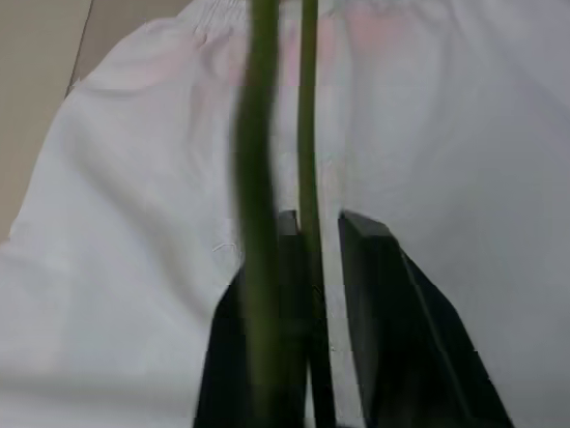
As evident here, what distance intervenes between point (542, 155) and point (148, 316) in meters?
0.192

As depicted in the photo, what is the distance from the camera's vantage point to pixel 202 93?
23.7 cm

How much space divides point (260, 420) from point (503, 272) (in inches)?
5.34

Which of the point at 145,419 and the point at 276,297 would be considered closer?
the point at 276,297

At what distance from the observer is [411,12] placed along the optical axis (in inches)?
8.40

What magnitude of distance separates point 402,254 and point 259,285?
1.09 inches

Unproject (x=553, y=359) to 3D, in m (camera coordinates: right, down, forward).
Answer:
(0.096, 0.052, 0.148)

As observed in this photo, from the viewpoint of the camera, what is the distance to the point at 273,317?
74 mm

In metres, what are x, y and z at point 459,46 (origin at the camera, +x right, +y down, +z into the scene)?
(0.085, -0.082, 0.198)

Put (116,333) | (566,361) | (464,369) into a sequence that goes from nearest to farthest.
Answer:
1. (464,369)
2. (566,361)
3. (116,333)

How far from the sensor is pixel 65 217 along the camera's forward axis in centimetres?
24.0

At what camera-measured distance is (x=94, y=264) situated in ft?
0.727

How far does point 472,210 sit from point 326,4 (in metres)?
0.144

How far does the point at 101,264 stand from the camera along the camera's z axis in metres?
0.220

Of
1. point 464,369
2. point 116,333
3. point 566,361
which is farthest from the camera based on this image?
point 116,333

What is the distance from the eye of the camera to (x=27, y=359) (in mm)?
216

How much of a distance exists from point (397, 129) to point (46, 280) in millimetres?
210

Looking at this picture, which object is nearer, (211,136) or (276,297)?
(276,297)

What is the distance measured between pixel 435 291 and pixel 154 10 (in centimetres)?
33.7

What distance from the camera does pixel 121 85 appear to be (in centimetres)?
25.6

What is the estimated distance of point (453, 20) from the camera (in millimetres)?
204

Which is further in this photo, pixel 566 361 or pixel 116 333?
pixel 116 333

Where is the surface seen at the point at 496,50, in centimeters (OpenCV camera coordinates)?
(10.0, -7.8, 19.2)
